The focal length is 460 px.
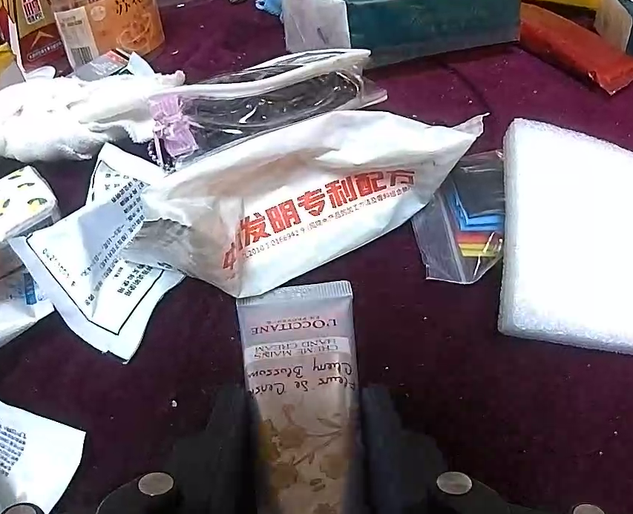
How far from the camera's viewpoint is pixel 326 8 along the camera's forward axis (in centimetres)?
22.9

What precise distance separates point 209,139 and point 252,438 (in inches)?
3.98

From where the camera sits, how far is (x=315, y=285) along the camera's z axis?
0.449 feet

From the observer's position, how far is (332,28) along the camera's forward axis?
0.768 feet

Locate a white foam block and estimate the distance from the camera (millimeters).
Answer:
[599,245], 120 millimeters

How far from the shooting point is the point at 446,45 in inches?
10.12

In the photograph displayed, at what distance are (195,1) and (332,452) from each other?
17.75 inches

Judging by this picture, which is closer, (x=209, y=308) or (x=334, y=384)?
(x=334, y=384)

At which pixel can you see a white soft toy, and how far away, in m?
[61,119], 0.183 m

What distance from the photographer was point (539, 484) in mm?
102

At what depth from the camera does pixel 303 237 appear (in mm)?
144

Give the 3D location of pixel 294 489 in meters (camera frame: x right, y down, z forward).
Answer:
(-0.005, 0.054, 0.098)

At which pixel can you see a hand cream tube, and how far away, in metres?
(310, 437), 0.105 metres

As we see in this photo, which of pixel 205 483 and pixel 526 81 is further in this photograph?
pixel 526 81

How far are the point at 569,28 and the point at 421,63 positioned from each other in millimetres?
143

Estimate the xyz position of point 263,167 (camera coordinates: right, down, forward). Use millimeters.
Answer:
(-15, -25, 126)

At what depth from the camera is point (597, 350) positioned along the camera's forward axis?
127mm

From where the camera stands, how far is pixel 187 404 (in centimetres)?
12.5

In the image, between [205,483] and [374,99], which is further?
[374,99]

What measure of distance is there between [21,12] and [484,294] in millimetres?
426
